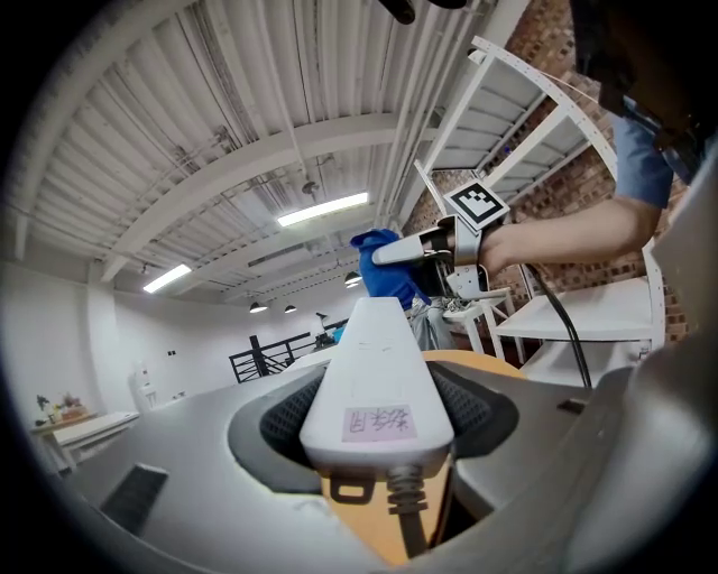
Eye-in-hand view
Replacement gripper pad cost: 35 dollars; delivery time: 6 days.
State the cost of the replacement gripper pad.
The replacement gripper pad costs 35 dollars.
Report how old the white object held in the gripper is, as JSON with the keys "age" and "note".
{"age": null, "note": "The photo does not show how old the object is, so I can't tell."}
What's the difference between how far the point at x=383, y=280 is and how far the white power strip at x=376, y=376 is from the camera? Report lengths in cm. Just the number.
13.3
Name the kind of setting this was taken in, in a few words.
A large indoor room
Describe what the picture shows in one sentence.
A fisheye view shows a white object with a cord between dark gripper pads, with a person's arm wearing a device with a square black-and-white marker, and white shelves against a brick wall behind.
